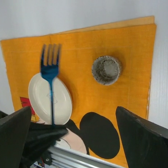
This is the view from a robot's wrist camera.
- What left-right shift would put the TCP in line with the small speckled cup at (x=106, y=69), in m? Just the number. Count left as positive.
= -0.081
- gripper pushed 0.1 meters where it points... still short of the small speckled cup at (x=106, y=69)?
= yes
